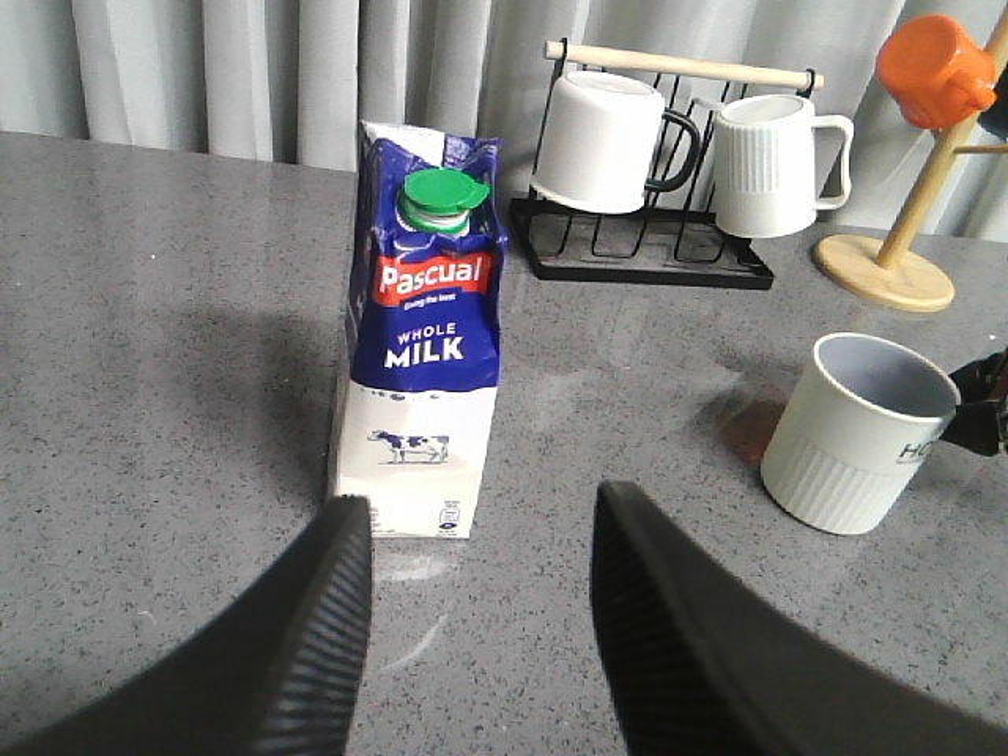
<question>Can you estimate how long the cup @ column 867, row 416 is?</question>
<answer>11.8 centimetres.</answer>
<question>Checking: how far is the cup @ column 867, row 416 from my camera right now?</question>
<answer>40.3 centimetres.</answer>
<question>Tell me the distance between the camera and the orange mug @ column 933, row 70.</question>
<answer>61.3 centimetres.</answer>
